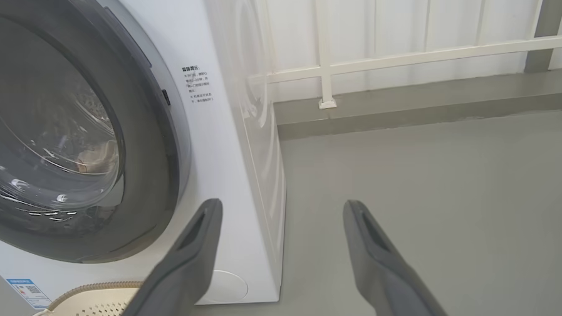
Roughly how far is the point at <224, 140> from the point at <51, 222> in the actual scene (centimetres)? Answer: 33.4 centimetres
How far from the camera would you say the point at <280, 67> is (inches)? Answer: 52.4 inches
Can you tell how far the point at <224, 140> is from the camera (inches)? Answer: 17.0 inches
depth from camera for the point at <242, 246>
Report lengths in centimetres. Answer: 53.4 centimetres
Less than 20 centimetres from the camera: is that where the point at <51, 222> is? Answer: nope
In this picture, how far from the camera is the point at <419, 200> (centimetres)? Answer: 85.9 centimetres
